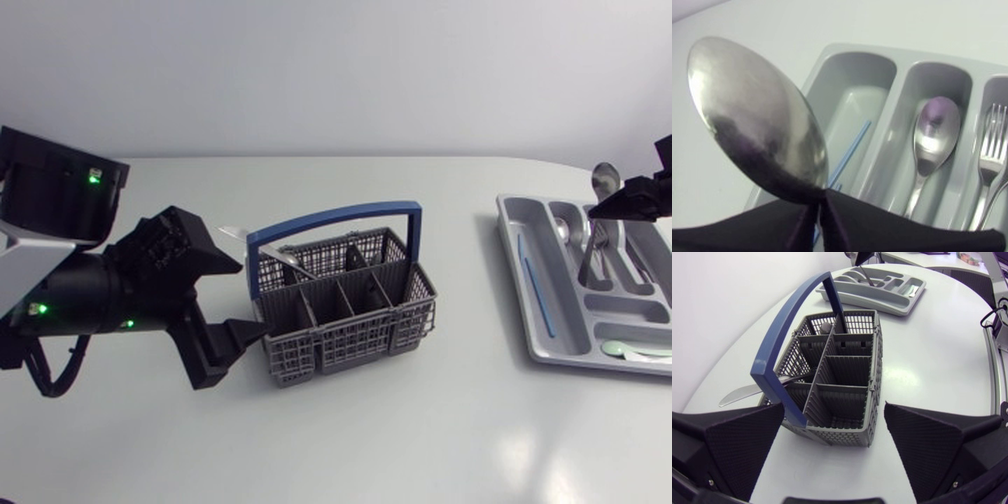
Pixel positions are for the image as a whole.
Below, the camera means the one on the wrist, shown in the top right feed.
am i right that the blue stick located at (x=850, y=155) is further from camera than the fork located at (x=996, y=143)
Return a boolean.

true

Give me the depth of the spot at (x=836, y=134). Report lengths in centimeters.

27.2

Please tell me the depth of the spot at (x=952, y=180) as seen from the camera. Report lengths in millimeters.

182

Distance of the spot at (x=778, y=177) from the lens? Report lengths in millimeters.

68

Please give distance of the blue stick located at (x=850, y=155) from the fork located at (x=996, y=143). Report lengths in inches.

5.5

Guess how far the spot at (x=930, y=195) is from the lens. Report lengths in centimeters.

20.8

